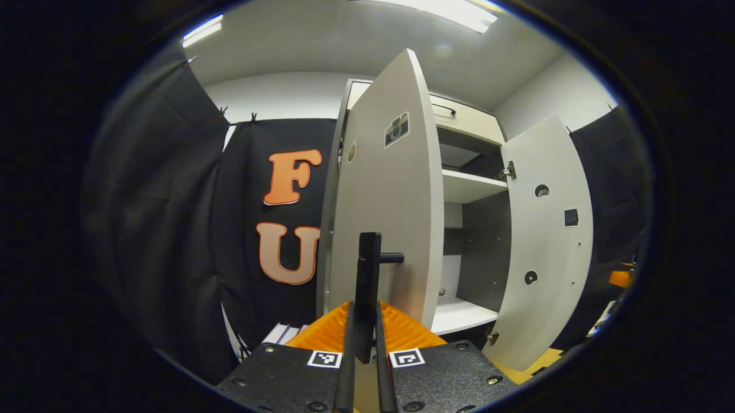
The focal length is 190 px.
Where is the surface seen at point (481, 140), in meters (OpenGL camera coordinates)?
(0.362, 0.238, -0.492)

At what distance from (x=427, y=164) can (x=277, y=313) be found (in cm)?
101.9

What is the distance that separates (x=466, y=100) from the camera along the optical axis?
183.8cm

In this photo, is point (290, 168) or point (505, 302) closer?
point (505, 302)

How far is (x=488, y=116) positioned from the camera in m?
0.506

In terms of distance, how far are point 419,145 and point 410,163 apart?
2.0 centimetres

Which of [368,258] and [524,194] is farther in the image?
[524,194]

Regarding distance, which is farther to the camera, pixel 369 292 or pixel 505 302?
pixel 505 302

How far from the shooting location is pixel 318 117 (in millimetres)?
1174

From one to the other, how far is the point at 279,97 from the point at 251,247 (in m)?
1.418

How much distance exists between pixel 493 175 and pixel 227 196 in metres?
1.102

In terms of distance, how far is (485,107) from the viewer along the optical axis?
1848 millimetres

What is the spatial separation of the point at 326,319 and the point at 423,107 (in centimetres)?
21.2

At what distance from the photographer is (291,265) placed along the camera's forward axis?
0.785 meters

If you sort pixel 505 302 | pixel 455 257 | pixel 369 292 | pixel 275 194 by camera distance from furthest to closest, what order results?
pixel 275 194
pixel 455 257
pixel 505 302
pixel 369 292

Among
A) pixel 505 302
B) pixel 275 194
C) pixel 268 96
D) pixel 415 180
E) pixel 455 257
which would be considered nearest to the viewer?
pixel 415 180

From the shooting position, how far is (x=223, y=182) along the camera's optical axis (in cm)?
70.6

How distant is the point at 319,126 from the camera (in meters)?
0.962

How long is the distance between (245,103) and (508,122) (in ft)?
9.120

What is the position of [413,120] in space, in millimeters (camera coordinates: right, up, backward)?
(45, 95, -162)

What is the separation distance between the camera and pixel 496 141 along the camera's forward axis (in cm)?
48.0

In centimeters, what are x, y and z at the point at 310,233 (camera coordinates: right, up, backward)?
(-25.9, -13.9, -81.9)

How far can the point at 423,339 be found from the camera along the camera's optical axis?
0.242 feet
